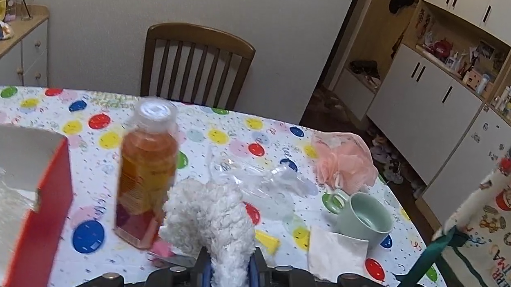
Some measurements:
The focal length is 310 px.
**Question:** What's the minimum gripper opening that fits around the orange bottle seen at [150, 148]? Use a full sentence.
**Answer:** The physical width of the orange bottle seen at [150, 148] comes out to 56 millimetres.

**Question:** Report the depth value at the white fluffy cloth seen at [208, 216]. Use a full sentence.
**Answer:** The estimated depth of the white fluffy cloth seen at [208, 216] from the camera is 136 millimetres.

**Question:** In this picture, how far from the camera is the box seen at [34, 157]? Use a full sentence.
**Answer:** The box seen at [34, 157] is at a depth of 335 millimetres.

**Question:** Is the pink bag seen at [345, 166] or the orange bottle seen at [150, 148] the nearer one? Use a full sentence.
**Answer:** The nearer to the camera, of the pink bag seen at [345, 166] and the orange bottle seen at [150, 148], is the orange bottle.

